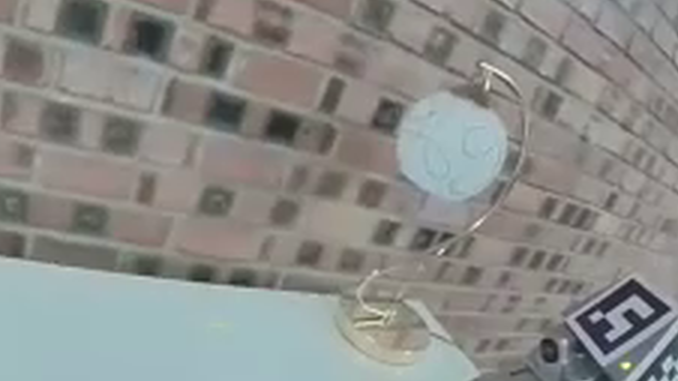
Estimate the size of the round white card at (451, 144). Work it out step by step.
Actual size ≈ 11.6 cm
Endpoints: (428, 190), (473, 102)
Apparent size = √((473 − 428)² + (190 − 102)²) = 99 px
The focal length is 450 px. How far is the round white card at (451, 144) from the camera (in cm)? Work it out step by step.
Depth = focal length × actual size ÷ apparent size = 450 × 11.6 ÷ 99 = 52.7 cm
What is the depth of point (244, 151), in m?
0.579
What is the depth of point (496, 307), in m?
0.968
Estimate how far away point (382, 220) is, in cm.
72.0
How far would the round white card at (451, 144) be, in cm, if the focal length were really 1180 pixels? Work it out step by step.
Depth = focal length × actual size ÷ apparent size = 1180 × 11.6 ÷ 99 = 138.3 cm
